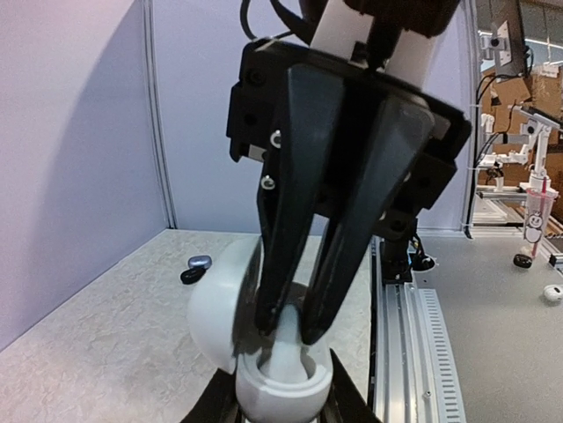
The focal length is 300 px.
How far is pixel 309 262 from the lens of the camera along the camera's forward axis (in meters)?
0.751

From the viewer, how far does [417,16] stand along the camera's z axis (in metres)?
0.071

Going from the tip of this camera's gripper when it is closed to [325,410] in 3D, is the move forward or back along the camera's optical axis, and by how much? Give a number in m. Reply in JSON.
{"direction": "back", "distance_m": 0.026}

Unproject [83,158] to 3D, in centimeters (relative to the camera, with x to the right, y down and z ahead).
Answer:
(-53.3, -13.3, 69.0)

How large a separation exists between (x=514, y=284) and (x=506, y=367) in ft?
0.895

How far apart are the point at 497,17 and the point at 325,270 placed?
38.57 inches

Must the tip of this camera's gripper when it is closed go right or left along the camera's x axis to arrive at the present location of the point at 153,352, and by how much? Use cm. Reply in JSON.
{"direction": "left", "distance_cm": 22.4}

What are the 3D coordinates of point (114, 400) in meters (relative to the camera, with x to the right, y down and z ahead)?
(-0.254, 0.298, 0.349)

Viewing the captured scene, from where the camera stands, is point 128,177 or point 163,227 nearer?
point 128,177

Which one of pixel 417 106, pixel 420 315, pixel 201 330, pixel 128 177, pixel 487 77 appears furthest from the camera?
pixel 128 177

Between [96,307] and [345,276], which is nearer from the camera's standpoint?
[345,276]

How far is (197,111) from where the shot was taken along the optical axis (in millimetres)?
935

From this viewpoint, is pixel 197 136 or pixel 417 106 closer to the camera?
pixel 417 106

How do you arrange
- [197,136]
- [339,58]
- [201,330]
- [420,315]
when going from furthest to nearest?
[197,136], [420,315], [339,58], [201,330]

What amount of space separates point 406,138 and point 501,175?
1.377 metres

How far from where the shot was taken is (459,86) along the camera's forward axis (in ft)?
2.292

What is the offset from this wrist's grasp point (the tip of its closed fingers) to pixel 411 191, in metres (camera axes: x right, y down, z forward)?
(0.060, -0.060, 0.035)

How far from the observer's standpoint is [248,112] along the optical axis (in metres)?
0.125

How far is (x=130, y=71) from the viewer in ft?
2.743

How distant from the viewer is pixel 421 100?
0.348 ft

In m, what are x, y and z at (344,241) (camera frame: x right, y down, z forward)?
(0.016, 0.008, 0.072)

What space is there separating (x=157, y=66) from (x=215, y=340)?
1085mm

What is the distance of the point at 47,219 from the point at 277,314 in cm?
76.2

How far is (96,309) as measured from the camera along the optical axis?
1.879 feet

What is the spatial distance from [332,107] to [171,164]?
3.380 ft

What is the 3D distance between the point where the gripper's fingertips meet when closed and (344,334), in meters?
0.442

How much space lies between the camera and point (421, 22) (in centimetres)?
7.2
